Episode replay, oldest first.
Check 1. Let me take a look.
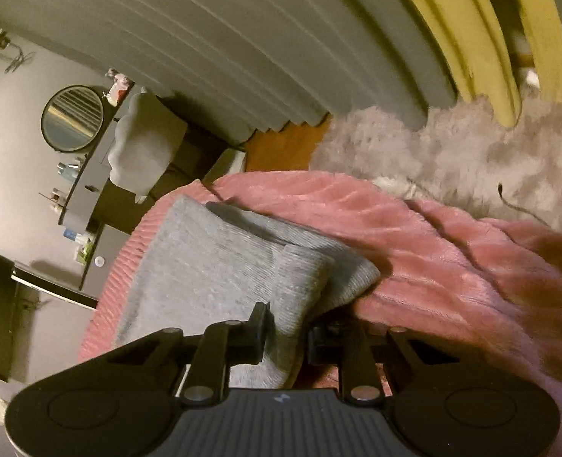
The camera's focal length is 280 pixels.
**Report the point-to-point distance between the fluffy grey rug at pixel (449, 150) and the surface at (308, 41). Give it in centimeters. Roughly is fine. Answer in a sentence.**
In the real scene, the fluffy grey rug at pixel (449, 150) and the surface at (308, 41) are separated by 52 centimetres, point to point.

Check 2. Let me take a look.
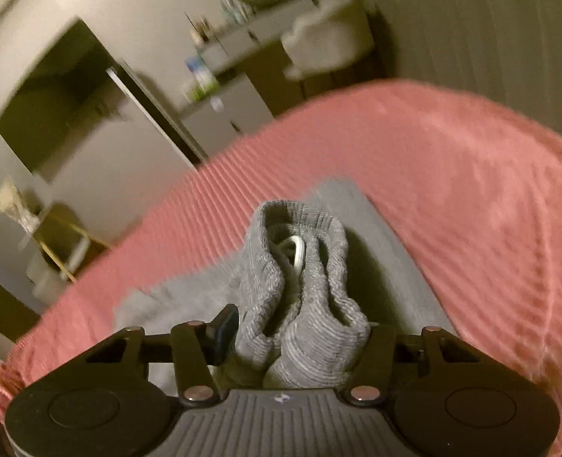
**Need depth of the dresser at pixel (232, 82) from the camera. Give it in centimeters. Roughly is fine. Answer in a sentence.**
The distance from the camera to the dresser at pixel (232, 82) comes out to 123 centimetres.

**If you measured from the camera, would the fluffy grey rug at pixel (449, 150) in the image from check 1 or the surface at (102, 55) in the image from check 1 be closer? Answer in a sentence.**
Checking the fluffy grey rug at pixel (449, 150) in the image from check 1 against the surface at (102, 55) in the image from check 1, the one with less depth is the fluffy grey rug at pixel (449, 150) in the image from check 1.

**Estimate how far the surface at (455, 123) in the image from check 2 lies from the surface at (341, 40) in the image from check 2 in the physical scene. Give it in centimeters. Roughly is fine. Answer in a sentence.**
The 3D distance between the surface at (341, 40) in the image from check 2 and the surface at (455, 123) in the image from check 2 comes to 98 centimetres.

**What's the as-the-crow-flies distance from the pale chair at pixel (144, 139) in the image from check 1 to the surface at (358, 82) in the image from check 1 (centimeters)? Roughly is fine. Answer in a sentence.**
The pale chair at pixel (144, 139) in the image from check 1 and the surface at (358, 82) in the image from check 1 are 93 centimetres apart.

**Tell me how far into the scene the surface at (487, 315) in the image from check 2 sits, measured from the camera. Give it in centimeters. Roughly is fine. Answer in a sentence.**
The estimated depth of the surface at (487, 315) in the image from check 2 from the camera is 16 centimetres.

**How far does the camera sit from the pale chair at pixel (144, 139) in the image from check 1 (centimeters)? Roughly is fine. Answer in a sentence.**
The image puts the pale chair at pixel (144, 139) in the image from check 1 at a depth of 114 centimetres.

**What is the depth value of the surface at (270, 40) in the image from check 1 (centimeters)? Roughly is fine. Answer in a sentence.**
Along the camera's viewing axis, the surface at (270, 40) in the image from check 1 is 78 centimetres out.

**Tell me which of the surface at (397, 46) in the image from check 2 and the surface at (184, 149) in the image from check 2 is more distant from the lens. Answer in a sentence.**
Between the surface at (184, 149) in the image from check 2 and the surface at (397, 46) in the image from check 2, the one that lies farther from the camera is the surface at (184, 149) in the image from check 2.

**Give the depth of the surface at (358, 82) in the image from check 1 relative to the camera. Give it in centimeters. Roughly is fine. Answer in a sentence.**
The estimated depth of the surface at (358, 82) in the image from check 1 from the camera is 82 centimetres.

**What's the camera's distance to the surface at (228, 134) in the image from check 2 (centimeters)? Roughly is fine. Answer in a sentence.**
The surface at (228, 134) in the image from check 2 lies at roughly 137 centimetres from the camera.

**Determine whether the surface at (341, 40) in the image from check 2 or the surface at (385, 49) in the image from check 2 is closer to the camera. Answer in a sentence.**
Of the two, the surface at (341, 40) in the image from check 2 and the surface at (385, 49) in the image from check 2, the one nearest the camera is the surface at (341, 40) in the image from check 2.

